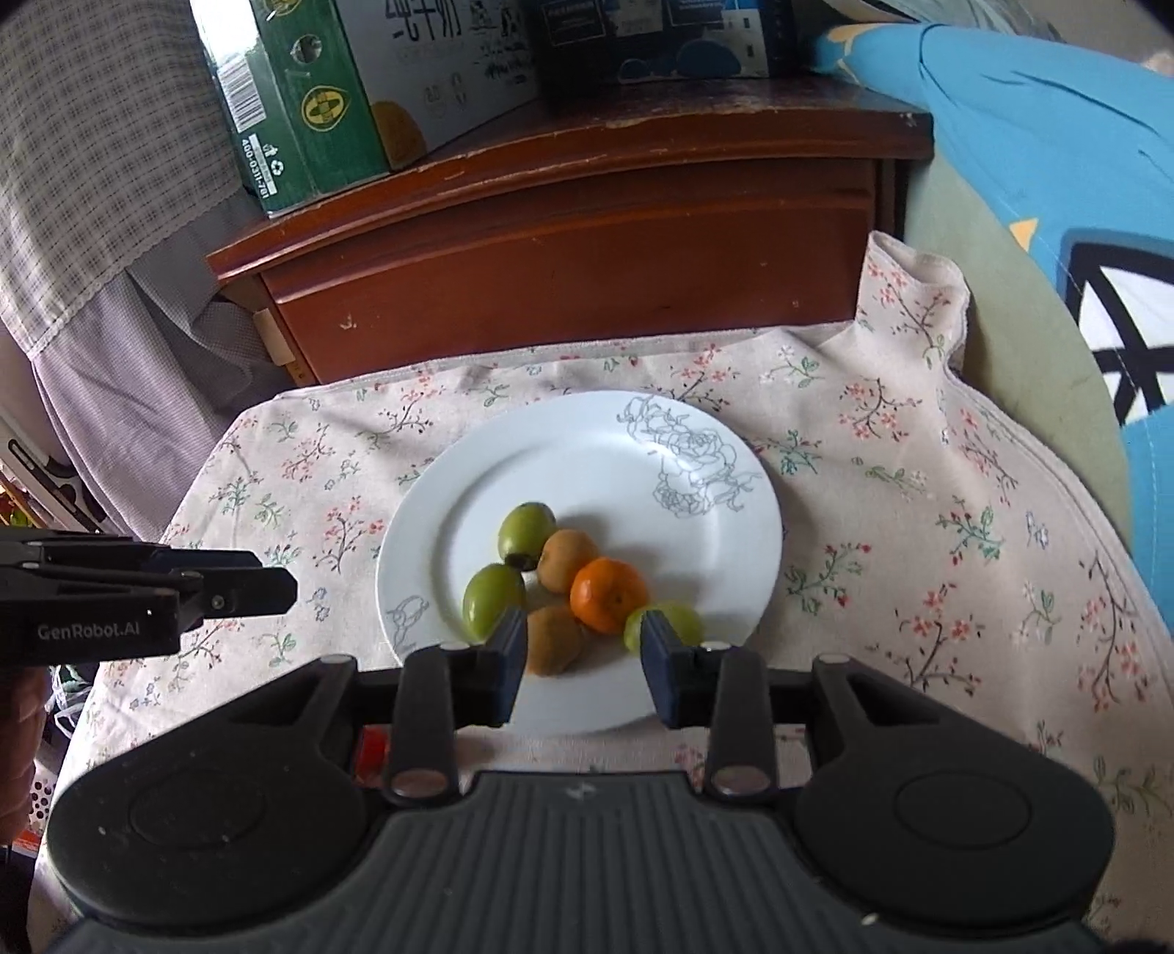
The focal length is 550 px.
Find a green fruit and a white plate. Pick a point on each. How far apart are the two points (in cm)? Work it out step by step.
Green fruit: pixel (495, 588), depth ~ 23.5 cm
White plate: pixel (666, 488), depth ~ 28.3 cm
Difference across the image ~ 9.3 cm
Depth difference = 28.3 - 23.5 = 4.8 cm
Distance = sqrt(difference across the image**2 + depth difference**2) = sqrt(9.3**2 + 4.8**2) = 10.5 cm
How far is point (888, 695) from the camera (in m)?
0.072
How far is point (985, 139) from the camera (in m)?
0.154
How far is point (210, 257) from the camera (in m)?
0.314
